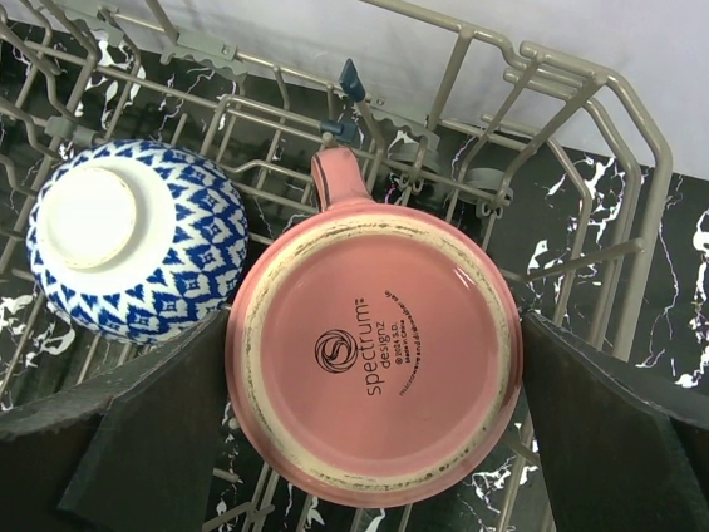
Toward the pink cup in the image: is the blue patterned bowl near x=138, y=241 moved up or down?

Down.

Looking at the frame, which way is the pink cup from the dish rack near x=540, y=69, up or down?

Down.

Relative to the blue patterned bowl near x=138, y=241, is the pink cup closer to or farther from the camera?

Closer.

